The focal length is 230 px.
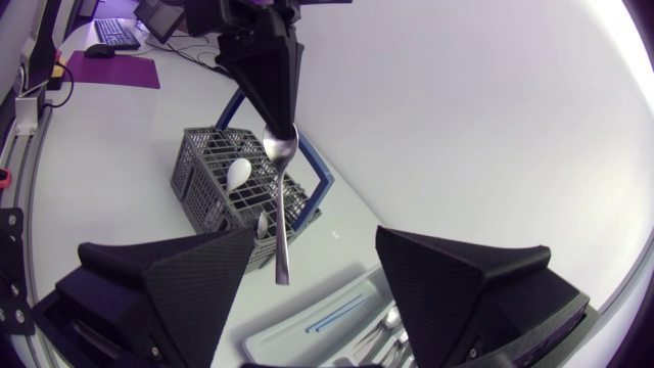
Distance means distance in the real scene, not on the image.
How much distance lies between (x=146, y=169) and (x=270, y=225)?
275mm

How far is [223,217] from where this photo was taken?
28.6 cm

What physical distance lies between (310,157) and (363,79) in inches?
24.88

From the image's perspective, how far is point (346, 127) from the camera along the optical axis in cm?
83.9

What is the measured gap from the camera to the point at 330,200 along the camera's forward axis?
0.67 meters

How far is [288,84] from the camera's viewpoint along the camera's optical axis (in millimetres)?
150

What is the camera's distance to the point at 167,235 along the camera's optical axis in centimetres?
29.1

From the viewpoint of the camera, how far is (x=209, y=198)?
30.1 cm

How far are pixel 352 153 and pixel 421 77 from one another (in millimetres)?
370

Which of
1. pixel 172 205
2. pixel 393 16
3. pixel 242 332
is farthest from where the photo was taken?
pixel 393 16

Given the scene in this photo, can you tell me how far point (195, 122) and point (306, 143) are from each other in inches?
16.46

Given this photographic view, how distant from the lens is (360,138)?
0.81 metres

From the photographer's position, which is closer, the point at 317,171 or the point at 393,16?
the point at 317,171

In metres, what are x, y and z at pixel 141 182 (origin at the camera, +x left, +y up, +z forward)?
(0.307, -0.018, 0.320)

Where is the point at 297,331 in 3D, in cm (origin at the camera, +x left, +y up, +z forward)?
(3.0, -24.6, 29.7)

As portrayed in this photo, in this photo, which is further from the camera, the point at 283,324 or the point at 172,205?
the point at 172,205

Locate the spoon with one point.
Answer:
(280, 204)

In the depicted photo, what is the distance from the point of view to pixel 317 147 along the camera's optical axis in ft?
3.01
